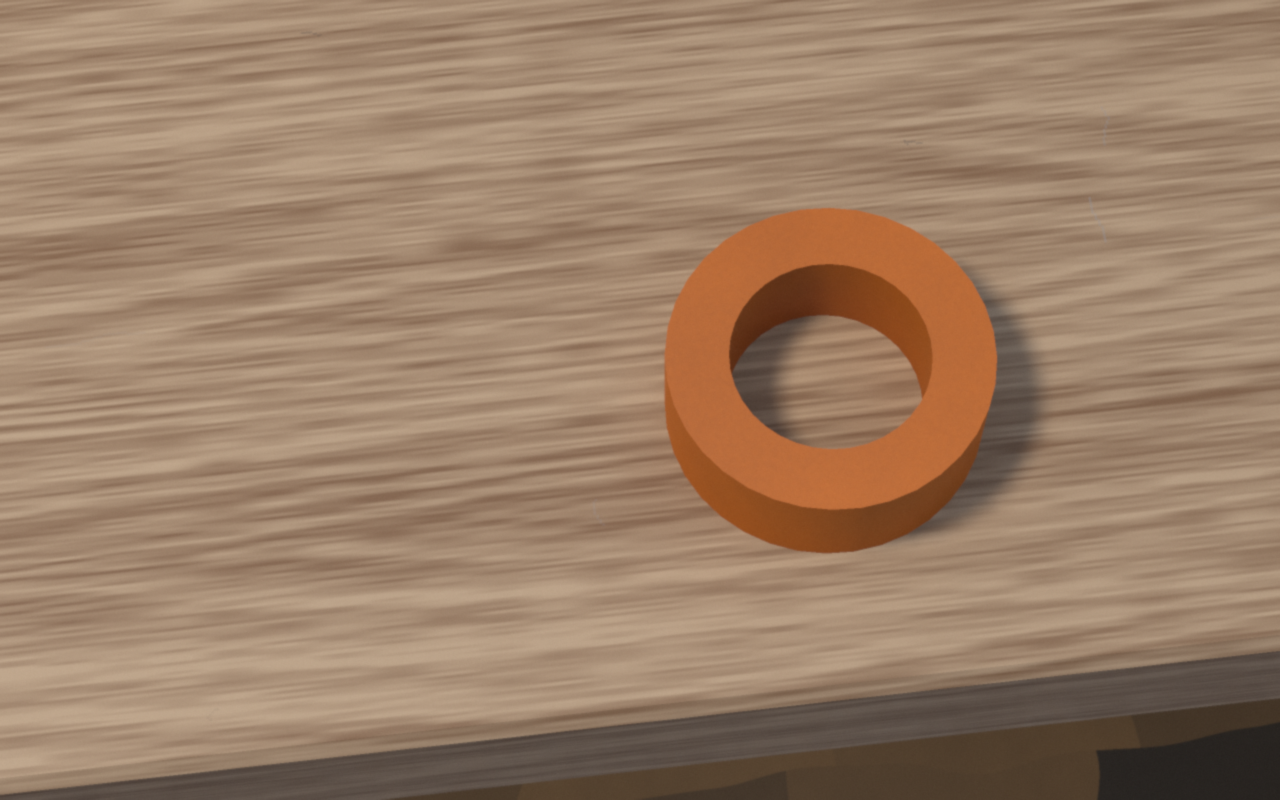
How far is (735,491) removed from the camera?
0.449 meters

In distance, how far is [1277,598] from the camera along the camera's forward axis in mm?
457

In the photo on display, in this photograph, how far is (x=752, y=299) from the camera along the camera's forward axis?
45.9cm

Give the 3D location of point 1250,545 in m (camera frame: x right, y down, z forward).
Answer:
(0.097, 0.023, 0.460)

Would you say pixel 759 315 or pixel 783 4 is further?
pixel 783 4

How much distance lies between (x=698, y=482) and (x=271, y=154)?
0.095 metres

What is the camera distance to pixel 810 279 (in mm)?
465

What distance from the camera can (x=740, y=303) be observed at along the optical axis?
45.7cm

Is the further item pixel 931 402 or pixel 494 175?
pixel 494 175

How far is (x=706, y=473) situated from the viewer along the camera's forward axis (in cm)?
45.3

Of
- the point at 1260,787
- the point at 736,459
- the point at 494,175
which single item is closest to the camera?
the point at 736,459

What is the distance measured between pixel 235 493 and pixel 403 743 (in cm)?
5.0

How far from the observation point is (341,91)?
49.5 centimetres

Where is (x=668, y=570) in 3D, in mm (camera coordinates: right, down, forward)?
(5, 27, 459)

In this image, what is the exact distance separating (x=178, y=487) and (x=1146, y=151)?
17.1 cm

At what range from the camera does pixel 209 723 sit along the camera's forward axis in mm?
450

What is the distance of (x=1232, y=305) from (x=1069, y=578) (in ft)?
0.185

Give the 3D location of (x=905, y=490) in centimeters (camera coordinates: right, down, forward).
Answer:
(4.1, 1.4, 44.4)

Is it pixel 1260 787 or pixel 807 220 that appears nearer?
pixel 807 220

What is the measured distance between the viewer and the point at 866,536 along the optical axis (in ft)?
1.494

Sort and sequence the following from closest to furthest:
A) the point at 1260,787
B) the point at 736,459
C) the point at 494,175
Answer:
the point at 736,459, the point at 494,175, the point at 1260,787

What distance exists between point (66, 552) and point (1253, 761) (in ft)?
3.157
